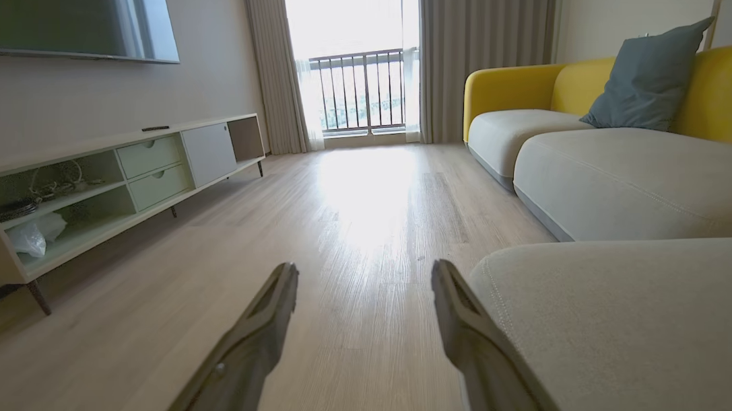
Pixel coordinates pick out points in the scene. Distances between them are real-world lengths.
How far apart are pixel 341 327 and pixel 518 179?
3.534ft

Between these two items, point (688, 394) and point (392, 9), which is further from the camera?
point (392, 9)

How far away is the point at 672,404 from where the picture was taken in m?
0.241

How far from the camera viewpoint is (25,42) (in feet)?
4.072

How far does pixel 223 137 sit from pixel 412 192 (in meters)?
1.215

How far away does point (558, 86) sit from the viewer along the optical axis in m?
2.337

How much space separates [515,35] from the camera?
3.154 m

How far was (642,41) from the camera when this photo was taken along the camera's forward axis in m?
1.398

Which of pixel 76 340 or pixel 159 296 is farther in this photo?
pixel 159 296

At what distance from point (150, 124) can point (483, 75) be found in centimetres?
229.3

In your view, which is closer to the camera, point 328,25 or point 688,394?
point 688,394

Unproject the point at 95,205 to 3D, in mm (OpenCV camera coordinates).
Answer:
(-1205, 0, 1451)

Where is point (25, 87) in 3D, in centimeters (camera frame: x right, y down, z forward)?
(-139.3, -48.5, 130.8)

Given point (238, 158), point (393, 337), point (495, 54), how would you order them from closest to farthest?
point (393, 337), point (238, 158), point (495, 54)

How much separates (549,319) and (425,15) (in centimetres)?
337.5

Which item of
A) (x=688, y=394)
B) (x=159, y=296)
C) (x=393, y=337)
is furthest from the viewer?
(x=159, y=296)

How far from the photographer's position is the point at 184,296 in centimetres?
111.3

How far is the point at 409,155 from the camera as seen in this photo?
2926 mm

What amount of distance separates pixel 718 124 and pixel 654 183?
64.3 centimetres

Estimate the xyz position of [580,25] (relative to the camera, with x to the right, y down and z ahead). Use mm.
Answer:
(1681, -1411, 2647)

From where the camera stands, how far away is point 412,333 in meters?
0.847

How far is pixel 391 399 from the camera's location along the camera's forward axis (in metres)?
0.667

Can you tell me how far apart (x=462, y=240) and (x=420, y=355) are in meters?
0.625
